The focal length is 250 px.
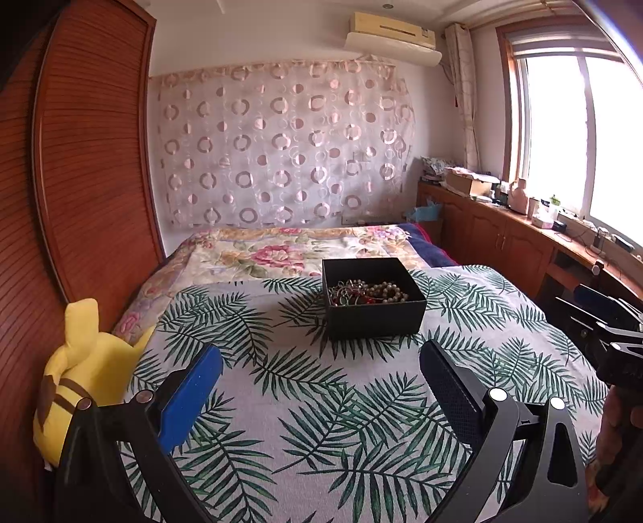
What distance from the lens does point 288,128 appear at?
1773 millimetres

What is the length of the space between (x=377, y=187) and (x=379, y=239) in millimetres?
924

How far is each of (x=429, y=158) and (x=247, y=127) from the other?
5.415ft

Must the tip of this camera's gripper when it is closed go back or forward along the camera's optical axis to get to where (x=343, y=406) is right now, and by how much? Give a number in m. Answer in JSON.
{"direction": "forward", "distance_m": 0.100}

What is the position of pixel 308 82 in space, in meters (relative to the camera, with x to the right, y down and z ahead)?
(-0.105, -1.580, 1.595)

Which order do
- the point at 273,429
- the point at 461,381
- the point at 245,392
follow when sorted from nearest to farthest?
the point at 461,381
the point at 273,429
the point at 245,392

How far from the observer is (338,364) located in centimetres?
28.2

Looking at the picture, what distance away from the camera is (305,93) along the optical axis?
163.8 centimetres

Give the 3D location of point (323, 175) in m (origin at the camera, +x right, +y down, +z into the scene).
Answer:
(0.022, -0.846, 2.016)

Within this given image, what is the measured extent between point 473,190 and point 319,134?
130.6cm

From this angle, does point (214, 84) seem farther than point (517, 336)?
Yes

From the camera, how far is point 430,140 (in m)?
1.949

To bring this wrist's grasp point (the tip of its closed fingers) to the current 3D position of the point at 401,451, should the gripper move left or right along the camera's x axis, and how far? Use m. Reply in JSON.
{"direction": "right", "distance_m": 0.075}

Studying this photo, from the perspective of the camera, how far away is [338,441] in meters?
0.194

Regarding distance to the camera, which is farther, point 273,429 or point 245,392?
point 245,392

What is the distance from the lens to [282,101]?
1.647 meters

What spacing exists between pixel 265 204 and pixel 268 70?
1215 mm

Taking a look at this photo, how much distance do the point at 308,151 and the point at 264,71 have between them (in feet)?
2.764

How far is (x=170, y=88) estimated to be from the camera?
4.494ft

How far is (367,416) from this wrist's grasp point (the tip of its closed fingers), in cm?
14.7

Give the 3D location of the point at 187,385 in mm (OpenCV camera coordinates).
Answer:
(-50, 42, 76)

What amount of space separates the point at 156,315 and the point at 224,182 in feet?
5.121

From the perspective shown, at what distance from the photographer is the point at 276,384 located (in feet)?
0.838

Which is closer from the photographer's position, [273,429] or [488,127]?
[273,429]

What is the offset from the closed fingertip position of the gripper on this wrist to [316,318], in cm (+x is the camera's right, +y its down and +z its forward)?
(-0.7, 3.0, 22.7)

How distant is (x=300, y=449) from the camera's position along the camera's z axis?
186 millimetres

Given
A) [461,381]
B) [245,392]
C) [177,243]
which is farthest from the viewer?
[177,243]
